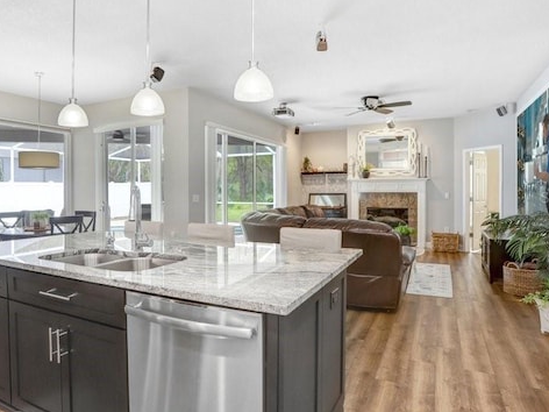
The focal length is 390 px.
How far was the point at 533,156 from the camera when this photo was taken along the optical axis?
5.57m

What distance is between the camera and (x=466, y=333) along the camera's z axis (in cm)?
367

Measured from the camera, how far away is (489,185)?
371 inches

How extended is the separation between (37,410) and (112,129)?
498 cm

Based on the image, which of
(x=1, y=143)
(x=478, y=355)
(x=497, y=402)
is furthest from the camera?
(x=1, y=143)

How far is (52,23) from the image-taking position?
3226 mm

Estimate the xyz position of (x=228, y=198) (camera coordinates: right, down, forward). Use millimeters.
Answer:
(-828, -135, 6857)

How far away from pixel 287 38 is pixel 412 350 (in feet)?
9.77

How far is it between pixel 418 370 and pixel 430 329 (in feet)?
3.02

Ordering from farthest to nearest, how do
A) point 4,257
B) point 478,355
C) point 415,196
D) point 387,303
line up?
point 415,196 > point 387,303 > point 478,355 > point 4,257

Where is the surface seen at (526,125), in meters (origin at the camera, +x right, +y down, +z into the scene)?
(3.63, -1.18, 6.03)

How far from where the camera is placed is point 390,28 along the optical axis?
12.0 ft

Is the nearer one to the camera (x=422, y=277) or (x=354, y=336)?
(x=354, y=336)

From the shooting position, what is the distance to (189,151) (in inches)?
215

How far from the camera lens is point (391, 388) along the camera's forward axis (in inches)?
104

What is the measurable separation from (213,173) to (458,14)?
3807 mm

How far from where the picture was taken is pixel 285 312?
1.30m

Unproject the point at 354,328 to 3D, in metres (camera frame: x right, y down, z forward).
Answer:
(0.72, 1.13, 3.71)

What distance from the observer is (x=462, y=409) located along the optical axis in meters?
2.42

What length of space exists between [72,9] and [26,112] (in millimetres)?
3449

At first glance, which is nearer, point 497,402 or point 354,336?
point 497,402

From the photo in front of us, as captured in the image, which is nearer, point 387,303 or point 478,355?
point 478,355

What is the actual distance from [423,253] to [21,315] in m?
7.54
